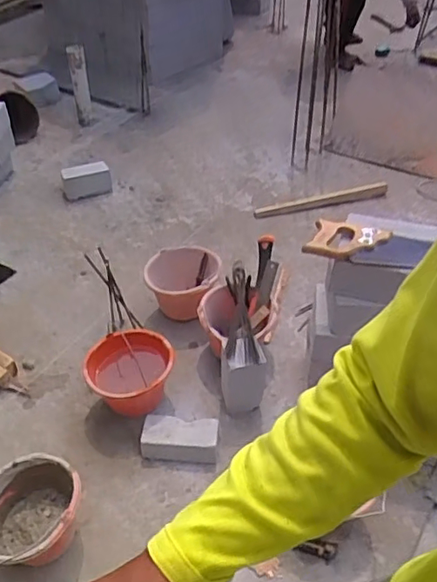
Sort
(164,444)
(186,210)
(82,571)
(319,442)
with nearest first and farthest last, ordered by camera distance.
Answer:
(319,442) → (82,571) → (164,444) → (186,210)

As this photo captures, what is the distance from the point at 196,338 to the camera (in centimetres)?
180.0

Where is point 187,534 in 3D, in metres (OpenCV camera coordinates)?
(-0.021, 0.168, 0.369)

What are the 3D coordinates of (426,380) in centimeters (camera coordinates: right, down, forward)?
(11.9, 5.2, 32.5)

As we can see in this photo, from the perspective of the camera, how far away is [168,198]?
2.445m

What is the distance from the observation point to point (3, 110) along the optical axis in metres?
2.564

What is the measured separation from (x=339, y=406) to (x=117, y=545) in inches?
44.30

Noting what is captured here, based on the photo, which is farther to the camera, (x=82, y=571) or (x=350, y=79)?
(x=350, y=79)

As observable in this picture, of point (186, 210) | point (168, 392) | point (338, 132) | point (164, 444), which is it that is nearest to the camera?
point (164, 444)

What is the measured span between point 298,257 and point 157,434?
0.930 meters

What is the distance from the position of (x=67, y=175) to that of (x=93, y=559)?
1.710 metres

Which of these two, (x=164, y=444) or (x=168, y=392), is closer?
(x=164, y=444)

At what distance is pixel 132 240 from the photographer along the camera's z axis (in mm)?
2226

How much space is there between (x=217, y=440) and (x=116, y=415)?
12.36 inches

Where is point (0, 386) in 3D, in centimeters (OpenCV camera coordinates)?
(-66.8, 29.2, 164.6)

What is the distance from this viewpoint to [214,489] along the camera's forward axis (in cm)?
39.6

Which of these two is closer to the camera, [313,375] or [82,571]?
[82,571]

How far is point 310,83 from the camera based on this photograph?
2573mm

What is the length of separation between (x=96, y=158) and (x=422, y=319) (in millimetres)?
2509

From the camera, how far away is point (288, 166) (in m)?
2.571

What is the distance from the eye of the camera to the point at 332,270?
1.314 meters

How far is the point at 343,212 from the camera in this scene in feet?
7.680

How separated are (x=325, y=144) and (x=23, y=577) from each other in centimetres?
212.8
